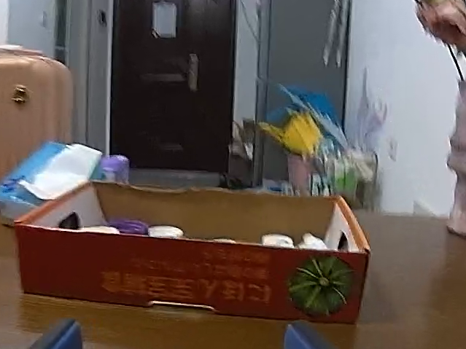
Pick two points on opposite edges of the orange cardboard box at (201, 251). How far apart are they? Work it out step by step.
Physical size ≈ 32.4 cm
Edge pixels: (17, 238), (367, 263)
Apparent size = √((367 − 17)² + (263 − 238)²) = 351 px
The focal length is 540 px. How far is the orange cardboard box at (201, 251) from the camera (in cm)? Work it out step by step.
Depth = focal length × physical size / apparent size = 540 × 32.4 / 351 = 49.8 cm
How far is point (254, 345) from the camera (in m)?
0.43
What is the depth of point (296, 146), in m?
2.95
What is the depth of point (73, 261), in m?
0.50
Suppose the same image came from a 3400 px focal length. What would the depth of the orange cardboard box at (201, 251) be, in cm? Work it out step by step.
Depth = focal length × physical size / apparent size = 3400 × 32.4 / 351 = 313.8 cm
